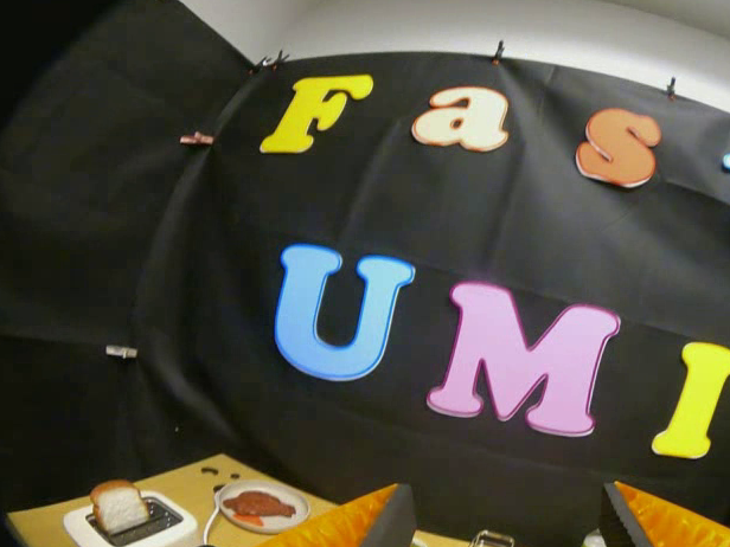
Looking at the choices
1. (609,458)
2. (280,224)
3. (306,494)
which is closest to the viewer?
(609,458)

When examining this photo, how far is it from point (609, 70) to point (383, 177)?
2.562 feet

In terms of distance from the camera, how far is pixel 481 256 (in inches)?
30.59

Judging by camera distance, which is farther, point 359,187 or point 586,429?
point 359,187

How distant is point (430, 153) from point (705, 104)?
2.534ft

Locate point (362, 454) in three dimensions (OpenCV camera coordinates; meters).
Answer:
(-0.035, 0.452, 0.792)

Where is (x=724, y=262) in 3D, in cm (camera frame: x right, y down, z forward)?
(75.6, -6.5, 57.8)

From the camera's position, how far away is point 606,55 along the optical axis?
892 mm

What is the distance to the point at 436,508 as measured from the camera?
703 mm

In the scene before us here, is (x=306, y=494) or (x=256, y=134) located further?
(x=256, y=134)

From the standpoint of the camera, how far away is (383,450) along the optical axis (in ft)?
2.539

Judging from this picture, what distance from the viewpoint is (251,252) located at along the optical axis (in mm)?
995

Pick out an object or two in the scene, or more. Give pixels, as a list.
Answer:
- toaster (129, 544)

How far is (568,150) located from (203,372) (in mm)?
1127

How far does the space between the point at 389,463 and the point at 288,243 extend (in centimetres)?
62.7

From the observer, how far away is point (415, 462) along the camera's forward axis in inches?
29.18

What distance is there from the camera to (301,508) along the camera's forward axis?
70.4cm

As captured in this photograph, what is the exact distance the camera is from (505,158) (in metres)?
0.807
